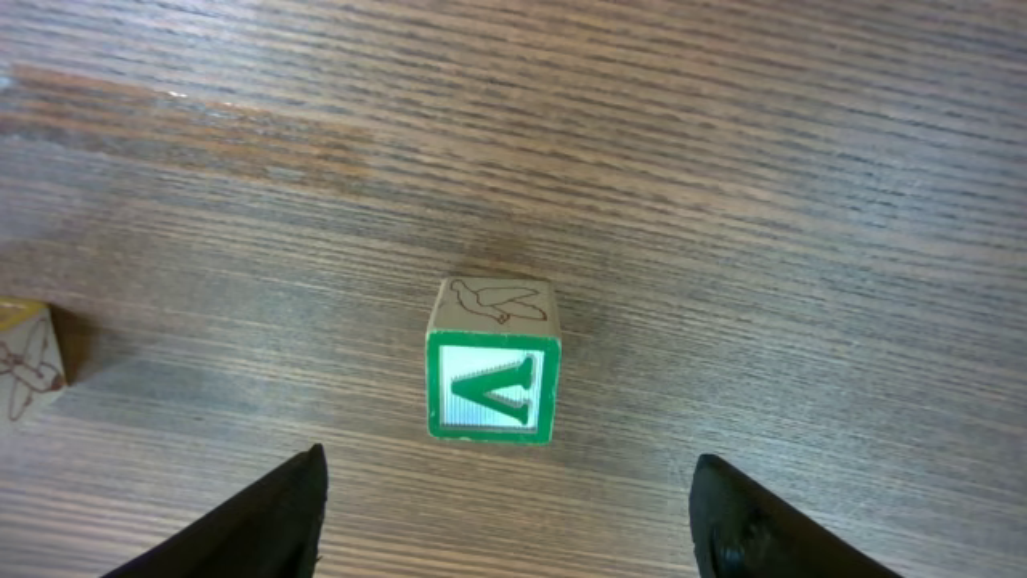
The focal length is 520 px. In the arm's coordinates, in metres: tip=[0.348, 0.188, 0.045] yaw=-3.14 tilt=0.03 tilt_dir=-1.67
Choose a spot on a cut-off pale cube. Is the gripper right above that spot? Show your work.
Cut-off pale cube: pixel (24, 362)
Spot straight below the gripper: (508, 396)
Error right in the image ≈ -0.132 m
Error up in the image ≈ -0.005 m, ignoring height (the point only appears above the landing spot because of the viewpoint)
Image right, in the arm's axes = (cos(yaw), sin(yaw)) = (cos(-3.14), sin(-3.14)) = (-1.000, -0.002)
Image up, in the arm's axes = (-sin(yaw), cos(yaw)) = (0.002, -1.000)
Move = error right * image right + error up * image up = -0.132 * (-1.000, -0.002) + (-0.005) * (0.002, -1.000) = (0.132, 0.005) m
Target = tip + move = (0.348, 0.188) + (0.132, 0.005) = (0.480, 0.193) m
Length of the move = sqrt(0.132^2 + 0.005^2) = 0.132 m
Lined up (within 0.02 m)? 0.132 >= 0.02, so no
